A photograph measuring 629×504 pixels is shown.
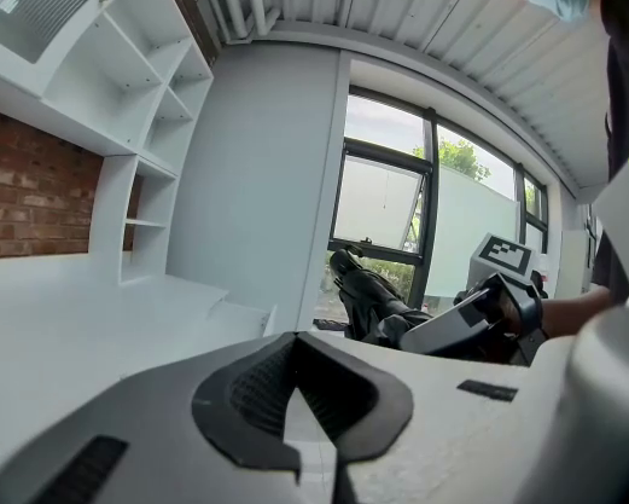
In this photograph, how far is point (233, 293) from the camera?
111.5 cm

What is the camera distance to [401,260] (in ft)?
5.075

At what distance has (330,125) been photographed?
1144mm

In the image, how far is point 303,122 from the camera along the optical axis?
43.99 inches

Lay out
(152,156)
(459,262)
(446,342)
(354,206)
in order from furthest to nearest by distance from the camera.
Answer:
(459,262) → (354,206) → (152,156) → (446,342)

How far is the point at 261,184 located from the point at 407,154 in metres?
1.340

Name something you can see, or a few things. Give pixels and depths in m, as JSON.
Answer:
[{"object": "umbrella", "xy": [368, 293], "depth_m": 0.220}]

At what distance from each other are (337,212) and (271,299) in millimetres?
853

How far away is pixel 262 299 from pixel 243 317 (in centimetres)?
35.6

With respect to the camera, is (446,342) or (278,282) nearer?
(446,342)

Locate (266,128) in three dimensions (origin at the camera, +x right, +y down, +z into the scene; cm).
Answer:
(-31.7, -85.7, 108.2)

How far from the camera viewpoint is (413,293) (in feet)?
5.289

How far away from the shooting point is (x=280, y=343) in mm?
94

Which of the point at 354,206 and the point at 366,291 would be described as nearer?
the point at 366,291

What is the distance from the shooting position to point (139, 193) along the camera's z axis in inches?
27.99

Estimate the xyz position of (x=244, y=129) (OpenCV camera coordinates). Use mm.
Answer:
(-470, -854, 1060)

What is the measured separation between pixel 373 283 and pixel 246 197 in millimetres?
1075

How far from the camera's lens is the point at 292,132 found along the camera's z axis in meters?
1.111
